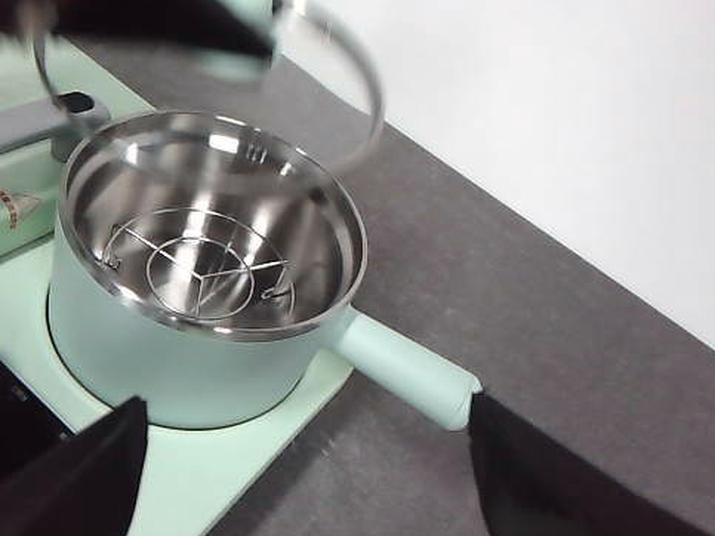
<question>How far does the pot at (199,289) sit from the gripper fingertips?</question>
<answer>approx. 261 mm</answer>
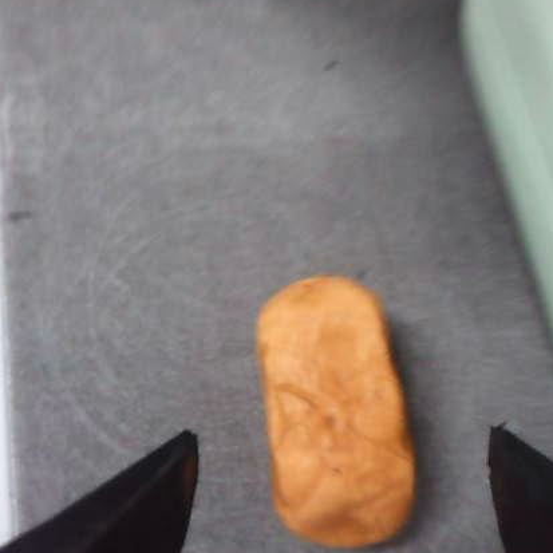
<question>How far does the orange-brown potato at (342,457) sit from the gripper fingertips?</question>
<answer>approx. 71 mm</answer>
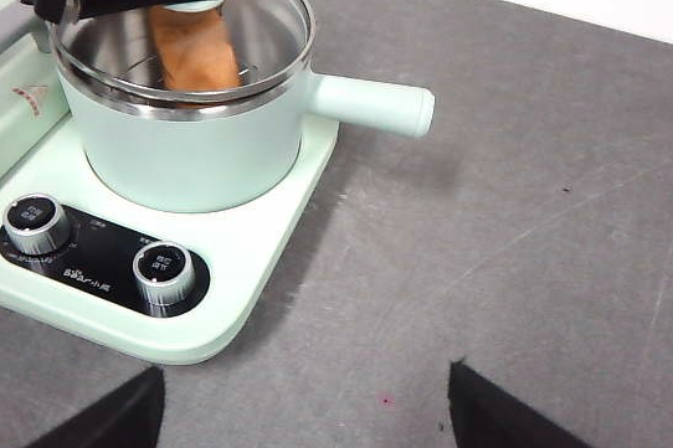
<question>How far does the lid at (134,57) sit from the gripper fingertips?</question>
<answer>approx. 331 mm</answer>
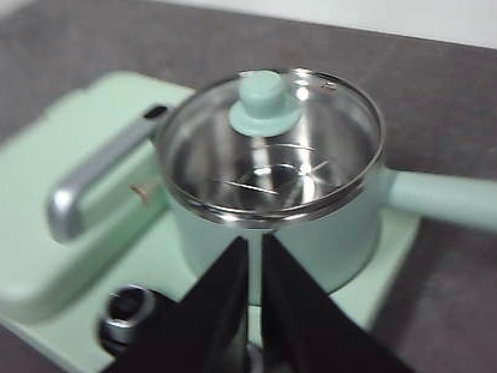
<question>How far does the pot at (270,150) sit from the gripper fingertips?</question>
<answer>approx. 302 mm</answer>
